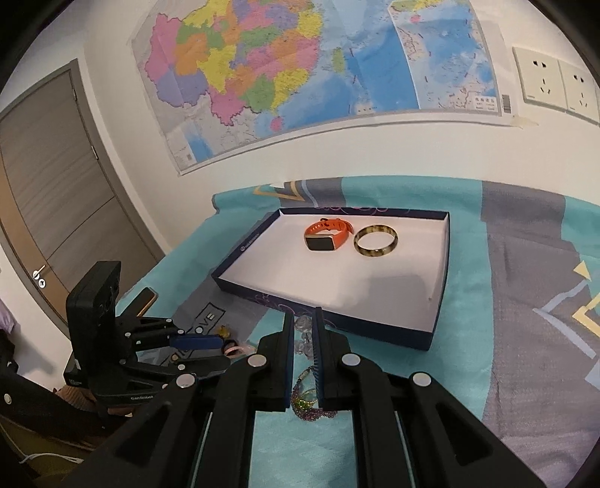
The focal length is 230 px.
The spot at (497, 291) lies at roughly 0.18 metres from the camera.
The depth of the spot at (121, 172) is 1.02 metres.
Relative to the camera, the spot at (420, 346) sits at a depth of 0.17 metres.
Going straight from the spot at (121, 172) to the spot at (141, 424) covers 1.57 metres.
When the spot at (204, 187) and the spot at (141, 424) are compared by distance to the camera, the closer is the spot at (141, 424).
